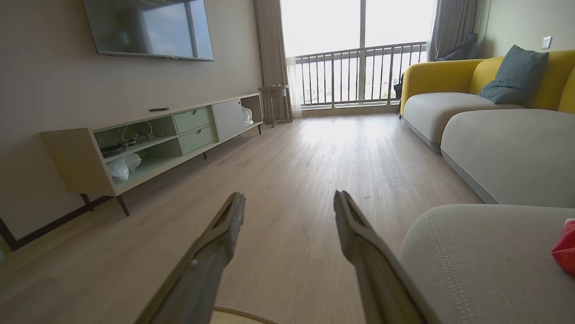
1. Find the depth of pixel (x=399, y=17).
Approximately 298.1 centimetres.
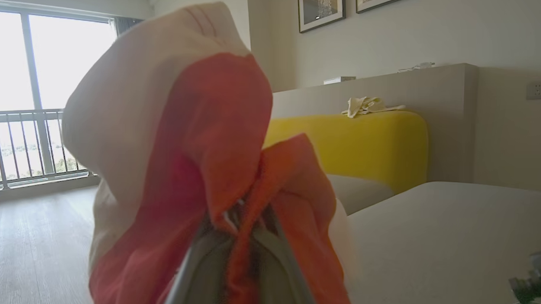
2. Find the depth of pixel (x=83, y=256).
Approximately 146.3 centimetres.
